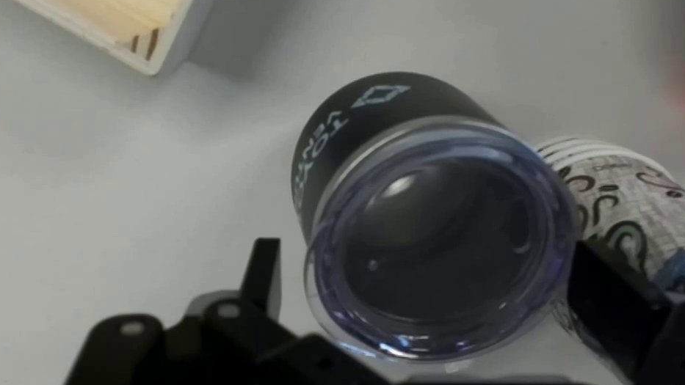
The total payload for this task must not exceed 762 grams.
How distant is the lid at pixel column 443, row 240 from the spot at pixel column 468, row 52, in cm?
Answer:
~12.7 cm
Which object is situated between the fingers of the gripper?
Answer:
A black tumbler with a transparent lid is situated between the fingers of the gripper.
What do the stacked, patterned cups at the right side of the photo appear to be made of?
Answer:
The stacked, patterned cups appear to be made of paper.
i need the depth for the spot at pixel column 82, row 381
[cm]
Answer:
I'd estimate 9.0 cm.
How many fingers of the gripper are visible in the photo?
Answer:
Two
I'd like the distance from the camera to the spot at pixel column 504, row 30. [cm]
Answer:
That's 25.6 cm.
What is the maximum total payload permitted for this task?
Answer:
The maximum total payload permitted is 762 grams.
